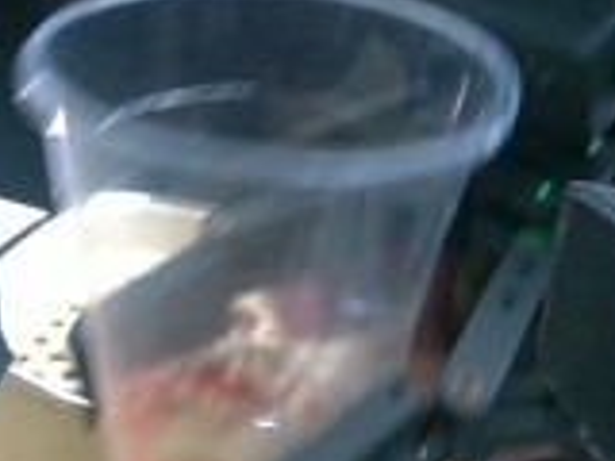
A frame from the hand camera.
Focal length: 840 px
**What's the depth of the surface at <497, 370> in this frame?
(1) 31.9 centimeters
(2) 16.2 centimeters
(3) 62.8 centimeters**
(2) 16.2 centimeters

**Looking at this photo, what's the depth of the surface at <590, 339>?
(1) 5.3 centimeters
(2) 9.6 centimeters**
(2) 9.6 centimeters

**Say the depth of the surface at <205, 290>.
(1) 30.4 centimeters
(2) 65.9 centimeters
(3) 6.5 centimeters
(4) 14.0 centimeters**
(4) 14.0 centimeters

